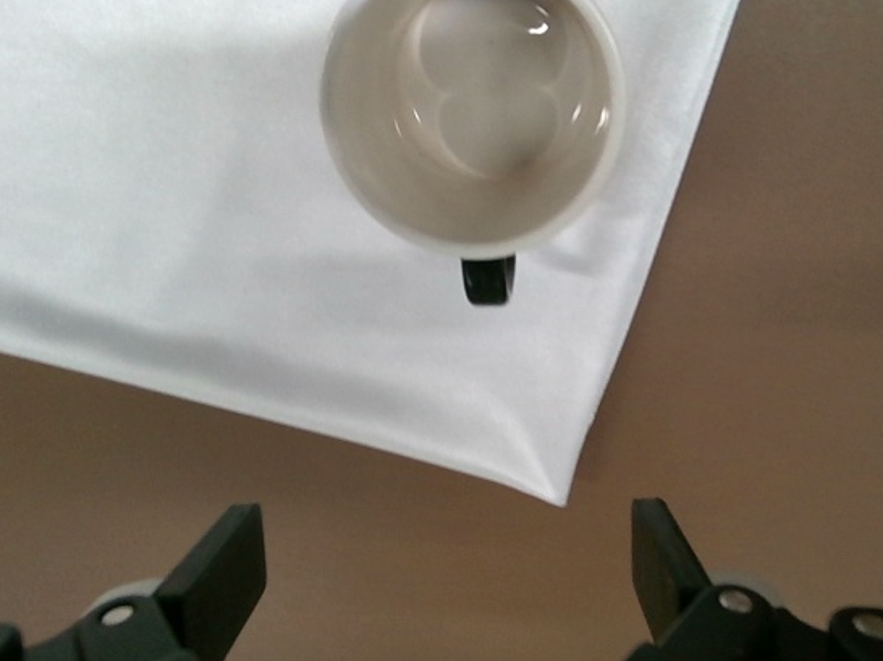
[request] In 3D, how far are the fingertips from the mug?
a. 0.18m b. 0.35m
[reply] a.
